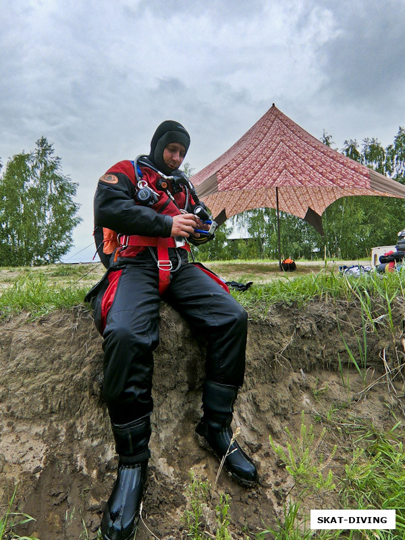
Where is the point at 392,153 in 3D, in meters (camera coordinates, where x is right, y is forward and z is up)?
(14.29, 23.22, 8.76)

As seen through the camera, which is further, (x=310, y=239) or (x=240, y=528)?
(x=310, y=239)

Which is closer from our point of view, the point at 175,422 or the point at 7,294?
the point at 175,422

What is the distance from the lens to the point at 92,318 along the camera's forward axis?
205cm

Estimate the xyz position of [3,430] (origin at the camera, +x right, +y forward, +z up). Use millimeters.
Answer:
(-1143, 1775, -926)

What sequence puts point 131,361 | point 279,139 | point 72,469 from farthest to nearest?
point 279,139
point 72,469
point 131,361

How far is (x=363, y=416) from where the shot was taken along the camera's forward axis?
206 centimetres

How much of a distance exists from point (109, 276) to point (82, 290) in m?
0.65

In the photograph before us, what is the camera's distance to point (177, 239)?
80.3 inches

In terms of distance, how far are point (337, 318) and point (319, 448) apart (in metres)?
0.92

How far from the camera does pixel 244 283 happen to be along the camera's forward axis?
3.32m

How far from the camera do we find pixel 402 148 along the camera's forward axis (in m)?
23.0

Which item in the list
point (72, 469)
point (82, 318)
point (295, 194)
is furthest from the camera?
point (295, 194)

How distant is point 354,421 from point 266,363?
66cm

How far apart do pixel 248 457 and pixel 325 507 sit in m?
0.43

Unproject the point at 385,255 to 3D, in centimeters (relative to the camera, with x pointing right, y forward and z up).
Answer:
(250, 423, 20)

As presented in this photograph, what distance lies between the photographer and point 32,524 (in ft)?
4.88

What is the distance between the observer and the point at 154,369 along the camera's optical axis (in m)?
1.94

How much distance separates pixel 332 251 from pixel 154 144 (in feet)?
62.9

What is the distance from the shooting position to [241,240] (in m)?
20.9

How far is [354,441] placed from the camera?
189 cm

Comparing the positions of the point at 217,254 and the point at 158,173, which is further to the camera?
the point at 217,254

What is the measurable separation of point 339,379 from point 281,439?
691mm
